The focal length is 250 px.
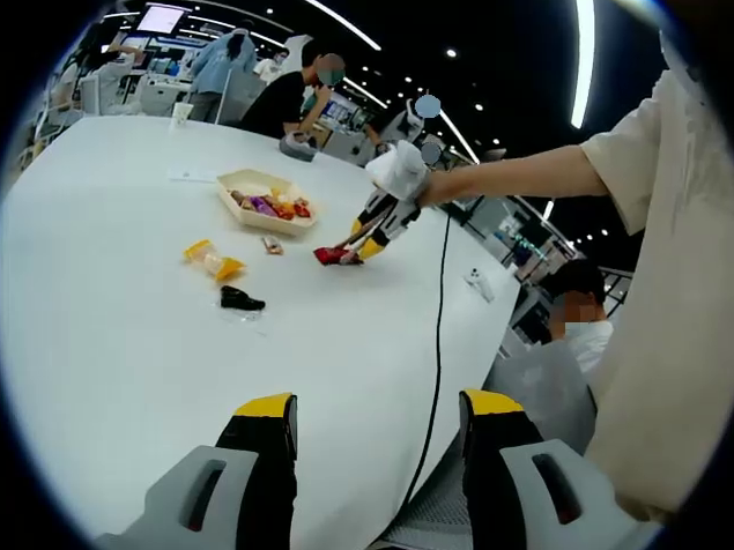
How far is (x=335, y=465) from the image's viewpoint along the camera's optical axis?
0.524 ft

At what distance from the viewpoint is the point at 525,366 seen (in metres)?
0.365

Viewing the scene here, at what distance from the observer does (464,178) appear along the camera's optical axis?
1.089 ft

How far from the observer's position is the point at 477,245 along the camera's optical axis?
1635 mm

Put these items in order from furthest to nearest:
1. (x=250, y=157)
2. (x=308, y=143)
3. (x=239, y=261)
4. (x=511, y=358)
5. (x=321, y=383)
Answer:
(x=308, y=143), (x=250, y=157), (x=511, y=358), (x=239, y=261), (x=321, y=383)

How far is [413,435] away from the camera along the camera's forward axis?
22.2 cm

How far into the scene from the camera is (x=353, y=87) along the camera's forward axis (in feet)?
14.384

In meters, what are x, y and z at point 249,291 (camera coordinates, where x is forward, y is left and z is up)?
(0.259, 0.136, -0.019)

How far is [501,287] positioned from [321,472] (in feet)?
3.658

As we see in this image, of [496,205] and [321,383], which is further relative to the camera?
[496,205]

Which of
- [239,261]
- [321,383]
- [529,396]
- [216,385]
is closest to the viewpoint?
[216,385]

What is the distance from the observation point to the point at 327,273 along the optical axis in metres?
0.374

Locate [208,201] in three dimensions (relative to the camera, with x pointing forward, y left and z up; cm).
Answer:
(34.0, 26.8, 12.5)

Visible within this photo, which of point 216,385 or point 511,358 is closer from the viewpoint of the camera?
point 216,385

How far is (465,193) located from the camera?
0.346 meters

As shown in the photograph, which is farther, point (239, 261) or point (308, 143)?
point (308, 143)

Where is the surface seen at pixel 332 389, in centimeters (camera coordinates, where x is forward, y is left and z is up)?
(22.3, 3.5, -11.3)

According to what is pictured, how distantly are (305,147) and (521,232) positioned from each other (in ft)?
14.969

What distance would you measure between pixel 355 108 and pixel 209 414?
568.9cm

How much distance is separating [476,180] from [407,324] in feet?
0.819

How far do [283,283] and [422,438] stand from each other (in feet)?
0.825

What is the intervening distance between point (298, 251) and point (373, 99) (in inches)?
223.18

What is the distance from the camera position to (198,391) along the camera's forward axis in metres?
0.146
